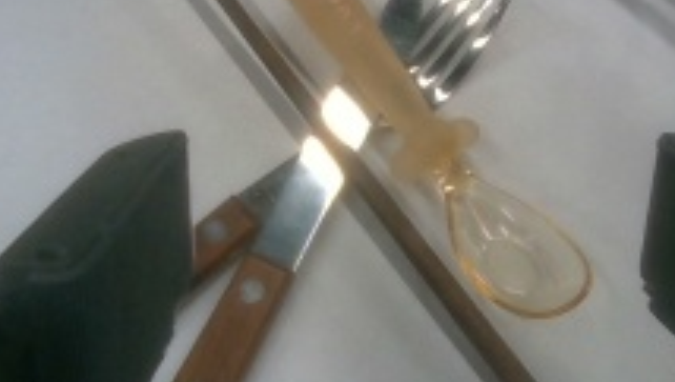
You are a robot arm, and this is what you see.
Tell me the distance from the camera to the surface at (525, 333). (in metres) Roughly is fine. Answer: About 0.17m
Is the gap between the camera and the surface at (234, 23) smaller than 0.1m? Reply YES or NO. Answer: NO
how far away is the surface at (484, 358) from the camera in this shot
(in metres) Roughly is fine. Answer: About 0.17m
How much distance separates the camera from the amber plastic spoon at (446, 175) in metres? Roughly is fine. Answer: About 0.18m
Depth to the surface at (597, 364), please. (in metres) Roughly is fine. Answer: About 0.17m
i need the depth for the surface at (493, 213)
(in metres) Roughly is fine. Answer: About 0.19m
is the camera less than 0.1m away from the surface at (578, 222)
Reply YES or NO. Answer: NO
